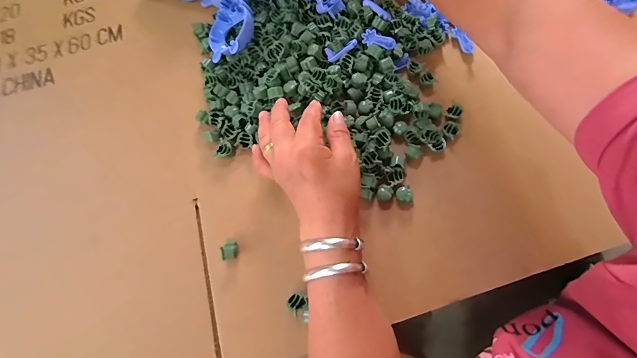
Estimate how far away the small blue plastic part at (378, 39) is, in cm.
39.3
